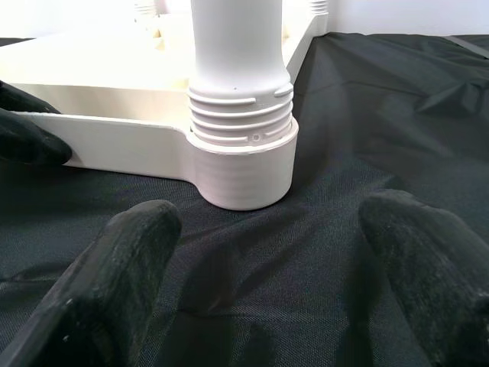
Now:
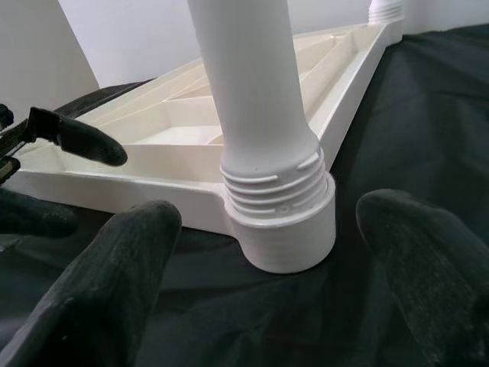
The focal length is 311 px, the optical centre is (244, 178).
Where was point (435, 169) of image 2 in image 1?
[356, 149]
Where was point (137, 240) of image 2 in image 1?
on the gripper
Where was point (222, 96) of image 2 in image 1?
moved
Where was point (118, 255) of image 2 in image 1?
on the gripper
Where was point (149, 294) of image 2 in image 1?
on the gripper
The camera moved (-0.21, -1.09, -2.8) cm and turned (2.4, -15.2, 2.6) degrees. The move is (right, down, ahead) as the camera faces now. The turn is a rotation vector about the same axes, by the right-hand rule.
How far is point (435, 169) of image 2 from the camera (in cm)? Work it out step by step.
Match in image 1: (356, 149)
Lens distortion: small
Corrected for the turn = (356, 149) rotated by (-2.4, 15.2, -2.6) degrees = (460, 151)
Parallax in x = 460 − 435 = 25 px
Pixels from centre = 460 − 244 = 216 px
Depth = (focal length × move right − pixels from centre × move ahead) / parallax = (311 × (-0.21) − 216 × (-2.8)) / 25 = (-65.31 − (-604.8)) / 25 = 539.49 / 25 = 21.6 cm
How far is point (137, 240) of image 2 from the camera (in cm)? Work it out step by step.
Match in image 1: it moves with the camera, so can't triangulate
Depth by eye ≈ 7.2 cm
